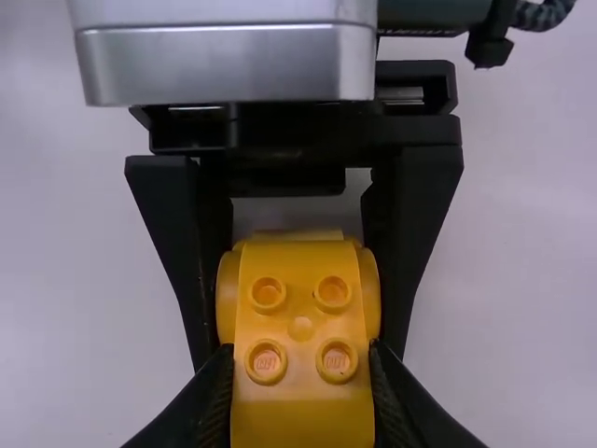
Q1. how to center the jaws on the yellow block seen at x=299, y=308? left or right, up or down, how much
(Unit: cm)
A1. Left 0.1 centimeters and up 1.5 centimeters

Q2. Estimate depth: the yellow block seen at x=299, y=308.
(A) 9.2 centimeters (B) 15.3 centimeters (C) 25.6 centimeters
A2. (A)

